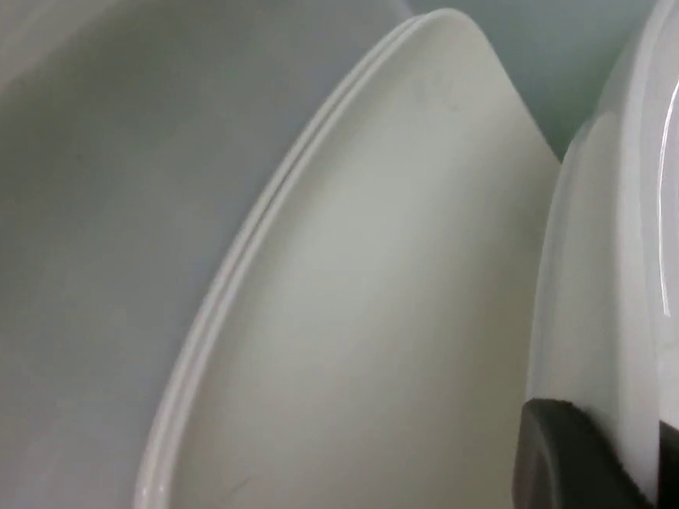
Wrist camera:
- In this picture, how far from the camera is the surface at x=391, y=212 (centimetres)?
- 26.0 centimetres.
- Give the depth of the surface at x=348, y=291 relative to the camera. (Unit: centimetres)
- 24.8 centimetres.
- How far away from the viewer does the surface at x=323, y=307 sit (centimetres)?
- 24.1 centimetres.
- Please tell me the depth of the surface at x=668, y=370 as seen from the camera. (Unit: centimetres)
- 32.3 centimetres.
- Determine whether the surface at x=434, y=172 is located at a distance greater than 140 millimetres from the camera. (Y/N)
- Y.
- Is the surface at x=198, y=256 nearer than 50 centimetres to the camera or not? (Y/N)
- Y.
